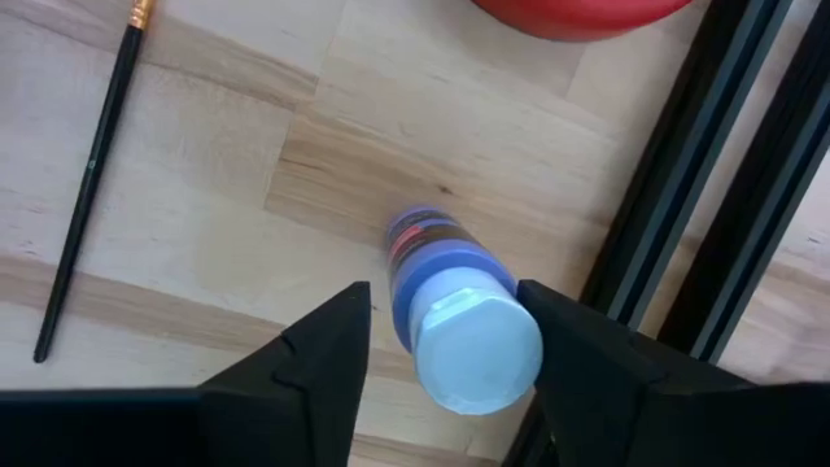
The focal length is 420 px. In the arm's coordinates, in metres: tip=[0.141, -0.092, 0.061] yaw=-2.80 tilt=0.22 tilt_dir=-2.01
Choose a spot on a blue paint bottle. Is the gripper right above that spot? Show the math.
Blue paint bottle: pixel (428, 247)
Spot straight below the gripper: (453, 301)
Error right in the picture ≈ -0.007 m
Error up in the picture ≈ 0.014 m
Picture right, in the arm's axes = (cos(yaw), sin(yaw)) = (cos(-2.80), sin(-2.80)) = (-0.942, -0.335)
Picture up, in the arm's axes = (-sin(yaw), cos(yaw)) = (0.335, -0.942)
Move = error right · picture right + error up · picture up = -0.007 · (-0.942, -0.335) + 0.014 · (0.335, -0.942) = (0.011, -0.011) m
New position = tip + move = (0.141, -0.092) + (0.011, -0.011) = (0.152, -0.103) m
Length of the move = √(0.011² + (-0.011)²) = 0.016 m
Lined up (within 0.02 m)? 0.016 < 0.02, so yes
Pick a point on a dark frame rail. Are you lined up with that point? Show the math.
Dark frame rail: pixel (735, 227)
Spot straight below the gripper: (453, 301)
Error right in the picture ≈ 0.153 m
Error up in the picture ≈ 0.002 m
Picture right, in the arm's axes = (cos(yaw), sin(yaw)) = (cos(-2.80), sin(-2.80)) = (-0.942, -0.335)
Picture up, in the arm's axes = (-sin(yaw), cos(yaw)) = (0.335, -0.942)
Move = error right · picture right + error up · picture up = 0.153 · (-0.942, -0.335) + 0.002 · (0.335, -0.942) = (-0.143, -0.053) m
New position = tip + move = (0.141, -0.092) + (-0.143, -0.053) = (-0.002, -0.145) m
Length of the move = √((-0.143)² + (-0.053)²) = 0.153 m
Lined up (within 0.02 m)? 0.153 ≥ 0.02, so no
